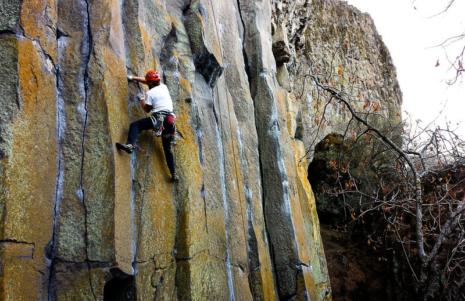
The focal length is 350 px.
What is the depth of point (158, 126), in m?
5.477
